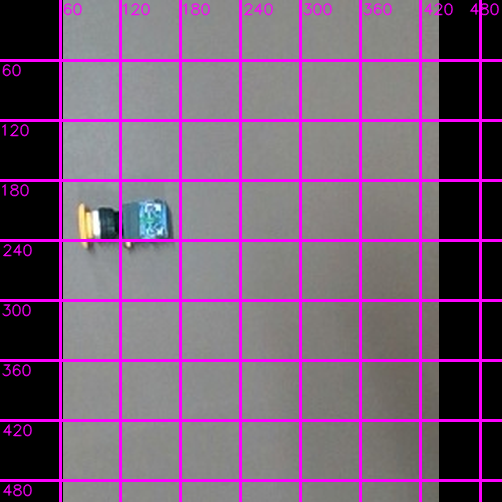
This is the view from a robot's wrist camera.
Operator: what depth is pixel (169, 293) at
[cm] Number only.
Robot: 62.4
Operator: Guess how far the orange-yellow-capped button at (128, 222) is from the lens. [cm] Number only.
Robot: 59.4
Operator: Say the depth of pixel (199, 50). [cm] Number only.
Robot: 63.0
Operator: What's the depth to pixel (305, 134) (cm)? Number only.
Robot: 64.2
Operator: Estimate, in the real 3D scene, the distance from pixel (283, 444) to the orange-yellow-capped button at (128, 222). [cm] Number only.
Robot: 24.6
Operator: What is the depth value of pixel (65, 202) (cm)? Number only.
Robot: 61.4
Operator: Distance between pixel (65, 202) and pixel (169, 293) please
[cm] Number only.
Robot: 12.4
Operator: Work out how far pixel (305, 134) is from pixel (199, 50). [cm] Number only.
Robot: 12.5
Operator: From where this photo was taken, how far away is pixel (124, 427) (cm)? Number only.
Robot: 61.8
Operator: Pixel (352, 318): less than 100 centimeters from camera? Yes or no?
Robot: yes
